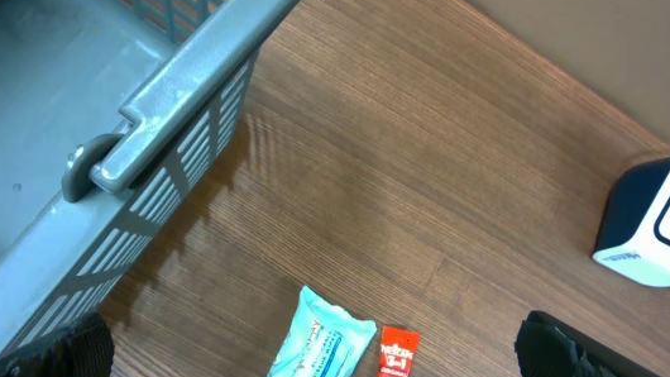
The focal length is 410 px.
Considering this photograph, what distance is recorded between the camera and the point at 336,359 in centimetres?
35.6

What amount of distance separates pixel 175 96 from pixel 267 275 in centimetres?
27.1

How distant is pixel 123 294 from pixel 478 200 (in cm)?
36.0

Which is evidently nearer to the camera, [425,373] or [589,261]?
[425,373]

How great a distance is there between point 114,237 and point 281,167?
8.41 inches

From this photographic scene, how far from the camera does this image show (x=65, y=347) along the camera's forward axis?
0.251ft

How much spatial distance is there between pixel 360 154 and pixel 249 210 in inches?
5.00

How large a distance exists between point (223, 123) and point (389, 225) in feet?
0.69

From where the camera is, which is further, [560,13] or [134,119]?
[560,13]

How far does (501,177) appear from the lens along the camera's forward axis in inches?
17.96

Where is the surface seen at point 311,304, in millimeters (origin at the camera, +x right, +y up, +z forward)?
(-22, -106, 377)

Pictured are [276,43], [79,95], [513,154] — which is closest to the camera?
[79,95]

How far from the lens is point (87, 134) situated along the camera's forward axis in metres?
0.35

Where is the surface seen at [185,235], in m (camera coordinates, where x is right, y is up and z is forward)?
(-0.138, -0.044, 0.372)

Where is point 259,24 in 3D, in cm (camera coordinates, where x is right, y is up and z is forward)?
(-2.6, 5.7, 14.3)

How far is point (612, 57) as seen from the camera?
1.523ft

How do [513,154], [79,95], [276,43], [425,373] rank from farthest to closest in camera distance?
[513,154] > [276,43] > [425,373] > [79,95]

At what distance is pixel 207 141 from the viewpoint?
0.27m

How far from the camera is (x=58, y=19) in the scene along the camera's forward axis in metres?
0.36

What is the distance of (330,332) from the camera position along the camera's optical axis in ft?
1.21

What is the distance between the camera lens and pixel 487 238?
17.23 inches

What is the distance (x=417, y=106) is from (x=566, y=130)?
185mm

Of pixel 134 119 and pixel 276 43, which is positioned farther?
pixel 276 43
